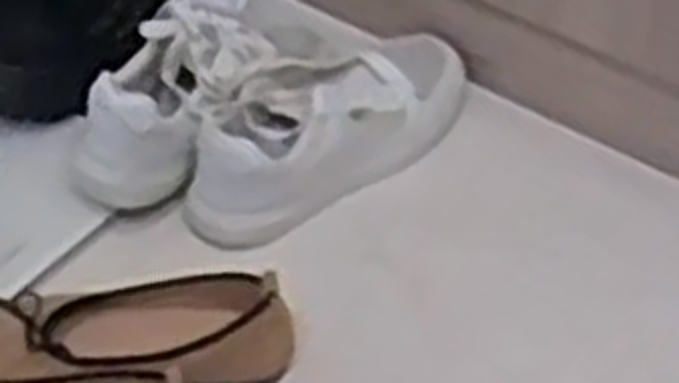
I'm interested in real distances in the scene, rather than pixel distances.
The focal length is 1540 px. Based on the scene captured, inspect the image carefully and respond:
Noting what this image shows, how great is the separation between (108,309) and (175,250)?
120mm

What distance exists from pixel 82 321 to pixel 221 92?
21.7 cm

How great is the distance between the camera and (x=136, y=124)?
1114mm

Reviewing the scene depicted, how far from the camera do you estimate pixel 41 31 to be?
1.205 m

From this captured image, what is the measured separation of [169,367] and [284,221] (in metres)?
0.193

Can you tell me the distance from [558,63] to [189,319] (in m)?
0.375

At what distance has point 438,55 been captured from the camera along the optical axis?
125.7 cm

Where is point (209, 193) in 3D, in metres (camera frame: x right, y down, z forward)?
(-0.097, 0.001, 1.145)

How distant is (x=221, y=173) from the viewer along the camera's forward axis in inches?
44.71

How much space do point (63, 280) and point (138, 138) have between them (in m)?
0.126

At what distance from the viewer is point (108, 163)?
1.156 metres

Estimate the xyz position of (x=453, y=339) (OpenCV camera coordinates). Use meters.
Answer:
(0.081, 0.106, 1.111)

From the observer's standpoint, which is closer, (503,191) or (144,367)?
(144,367)

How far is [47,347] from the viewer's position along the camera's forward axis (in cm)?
103.2

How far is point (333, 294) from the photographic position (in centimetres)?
111.6

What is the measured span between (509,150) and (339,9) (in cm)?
22.0

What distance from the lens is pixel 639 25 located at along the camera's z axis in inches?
44.47

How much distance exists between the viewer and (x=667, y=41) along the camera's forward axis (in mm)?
1119

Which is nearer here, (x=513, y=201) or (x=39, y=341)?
(x=39, y=341)

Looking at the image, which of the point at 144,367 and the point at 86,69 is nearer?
the point at 144,367

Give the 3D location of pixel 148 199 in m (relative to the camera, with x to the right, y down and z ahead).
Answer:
(-0.144, 0.006, 1.156)
